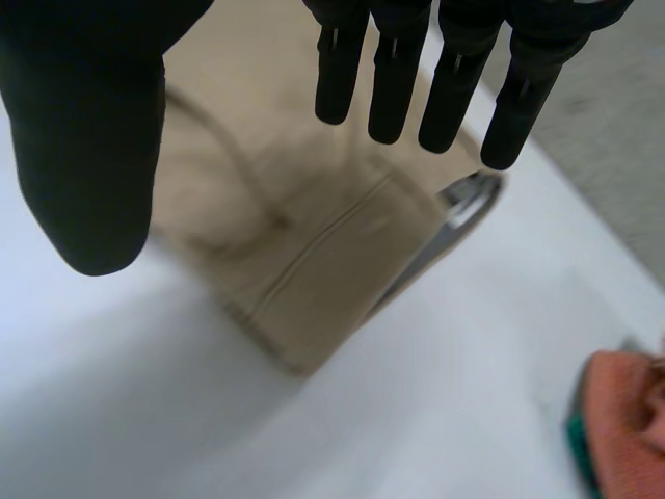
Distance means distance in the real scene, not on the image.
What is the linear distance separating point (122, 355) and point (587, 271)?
470 millimetres

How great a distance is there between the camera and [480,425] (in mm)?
254

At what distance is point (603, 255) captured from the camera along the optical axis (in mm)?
506

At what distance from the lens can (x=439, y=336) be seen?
276mm

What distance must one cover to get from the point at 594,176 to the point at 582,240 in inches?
5.19

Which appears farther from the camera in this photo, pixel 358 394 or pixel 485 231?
pixel 485 231

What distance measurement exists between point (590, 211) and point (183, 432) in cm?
59.8

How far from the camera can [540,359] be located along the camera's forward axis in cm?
32.1

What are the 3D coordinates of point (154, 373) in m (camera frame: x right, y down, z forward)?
(-0.075, 0.055, 0.176)

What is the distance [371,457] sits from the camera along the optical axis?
207 millimetres

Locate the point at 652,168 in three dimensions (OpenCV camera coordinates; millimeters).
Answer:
(416, -99, 522)

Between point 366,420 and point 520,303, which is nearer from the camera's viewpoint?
point 366,420

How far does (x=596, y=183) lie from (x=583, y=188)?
0.058 feet

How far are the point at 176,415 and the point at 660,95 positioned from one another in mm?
625

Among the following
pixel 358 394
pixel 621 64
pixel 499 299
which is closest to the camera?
pixel 358 394

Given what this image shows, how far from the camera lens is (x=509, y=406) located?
276 mm

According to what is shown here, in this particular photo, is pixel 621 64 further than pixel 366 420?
Yes

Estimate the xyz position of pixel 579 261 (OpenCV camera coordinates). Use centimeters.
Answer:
(28.2, 1.7, 45.7)

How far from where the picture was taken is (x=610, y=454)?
0.915ft

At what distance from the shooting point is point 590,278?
45.0 cm

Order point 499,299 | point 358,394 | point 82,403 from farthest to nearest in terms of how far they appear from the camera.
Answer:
point 499,299, point 358,394, point 82,403

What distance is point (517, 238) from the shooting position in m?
0.41

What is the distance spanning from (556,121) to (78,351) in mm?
631
